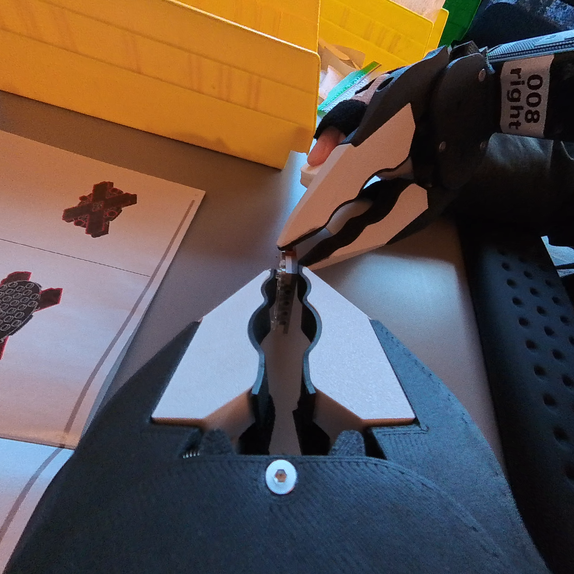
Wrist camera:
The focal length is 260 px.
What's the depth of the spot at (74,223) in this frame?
About 7.3 in
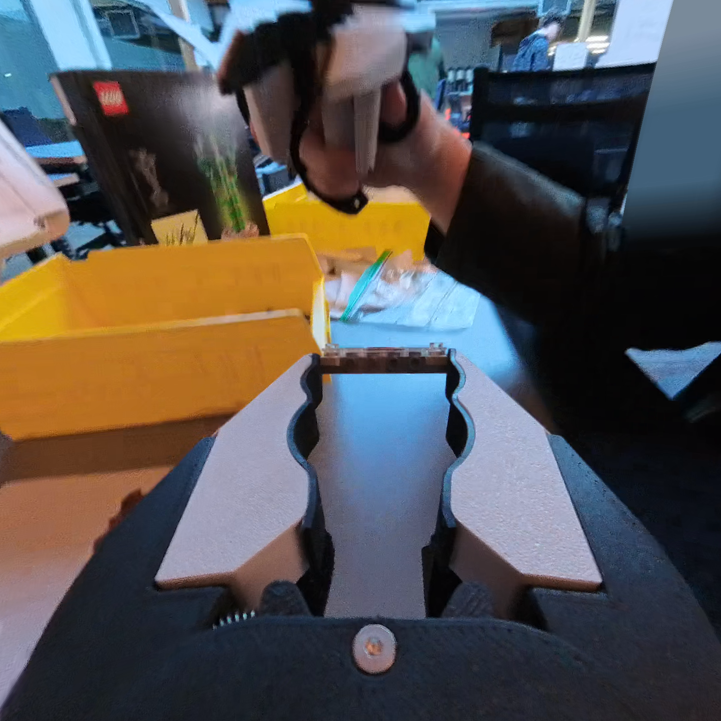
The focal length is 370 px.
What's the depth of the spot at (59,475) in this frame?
About 12.0 in
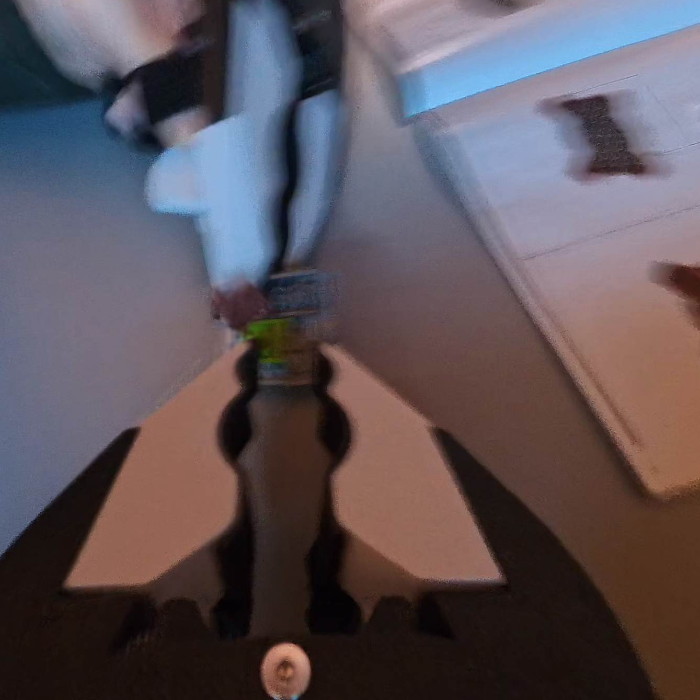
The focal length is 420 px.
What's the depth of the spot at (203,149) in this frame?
About 5.4 in
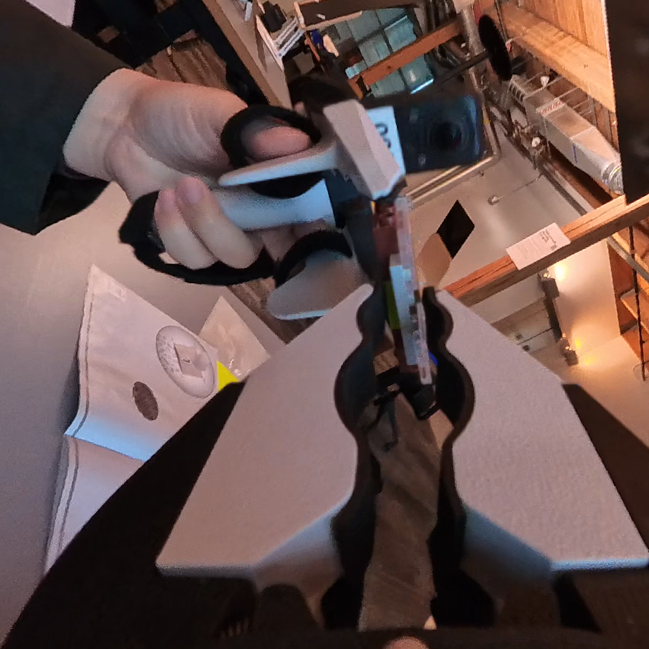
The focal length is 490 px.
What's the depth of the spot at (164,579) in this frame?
About 2.6 in
